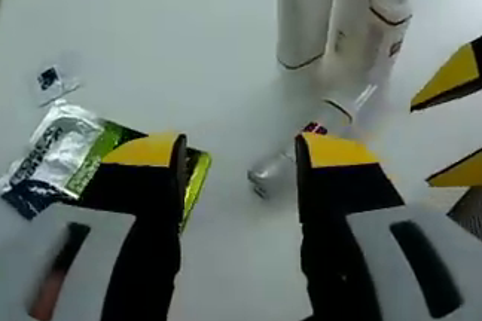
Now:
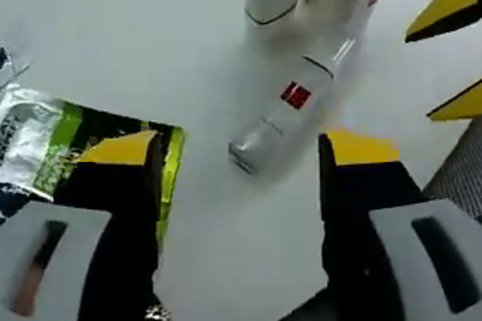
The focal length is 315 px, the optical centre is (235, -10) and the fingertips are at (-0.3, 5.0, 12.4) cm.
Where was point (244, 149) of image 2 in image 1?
[263, 177]
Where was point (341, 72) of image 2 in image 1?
[361, 115]
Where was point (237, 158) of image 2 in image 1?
[255, 184]
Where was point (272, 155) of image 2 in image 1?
[287, 184]
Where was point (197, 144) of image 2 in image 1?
[219, 170]
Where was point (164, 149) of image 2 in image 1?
[189, 165]
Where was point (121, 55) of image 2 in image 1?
[163, 87]
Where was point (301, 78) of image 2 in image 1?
[320, 118]
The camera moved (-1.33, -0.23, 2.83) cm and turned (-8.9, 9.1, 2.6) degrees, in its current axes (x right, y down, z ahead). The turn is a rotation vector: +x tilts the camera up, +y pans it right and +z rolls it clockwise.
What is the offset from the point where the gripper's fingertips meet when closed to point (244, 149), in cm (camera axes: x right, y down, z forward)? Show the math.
Same point in image 1: (263, 177)
Lens distortion: too large to triangulate
Depth: about 16.7 cm
Right of the camera: about 0.5 cm
Down from the camera: about 9.2 cm
From the fingertips = (right, down, depth) - fingertips = (0.5, 9.2, 16.7) - (-0.3, 5.0, 12.4) = (0.8, 4.2, 4.3) cm
Between the fingers? no
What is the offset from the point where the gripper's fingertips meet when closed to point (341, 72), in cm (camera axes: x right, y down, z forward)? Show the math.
Same point in image 1: (361, 115)
Lens distortion: too large to triangulate
Depth: about 23.3 cm
Right of the camera: about 8.4 cm
Down from the camera: about 6.4 cm
From the fingertips = (right, down, depth) - fingertips = (8.4, 6.4, 23.3) - (-0.3, 5.0, 12.4) = (8.7, 1.4, 10.9) cm
Between the fingers? no
